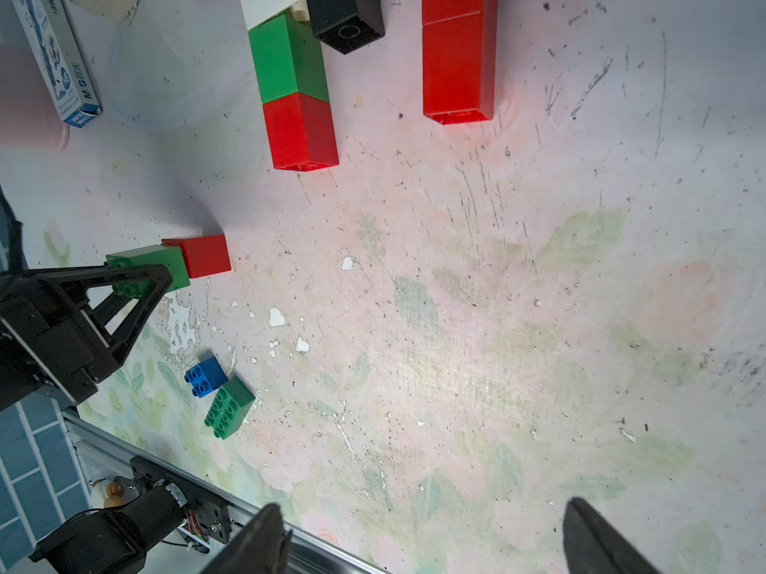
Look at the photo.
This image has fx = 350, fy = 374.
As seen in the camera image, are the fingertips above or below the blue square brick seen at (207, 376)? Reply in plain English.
The fingertips appear below the blue square brick seen at (207, 376) in the camera image.

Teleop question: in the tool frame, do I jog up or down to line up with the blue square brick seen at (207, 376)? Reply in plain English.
In the end effector's frame, pointing straight at the blue square brick seen at (207, 376) requires the gripper to move down.

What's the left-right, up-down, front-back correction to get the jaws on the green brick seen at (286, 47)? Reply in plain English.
Measured from the fingertips in the gripper frame, the green brick seen at (286, 47) lies 83mm to the left, 132mm up and 199mm forward.

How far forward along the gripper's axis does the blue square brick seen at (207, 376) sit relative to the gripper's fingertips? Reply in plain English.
The along-axis distance from the fingertips to the blue square brick seen at (207, 376) works out to 242mm.

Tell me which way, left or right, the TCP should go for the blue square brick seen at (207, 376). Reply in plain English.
To center on the blue square brick seen at (207, 376), the arm must translate left.

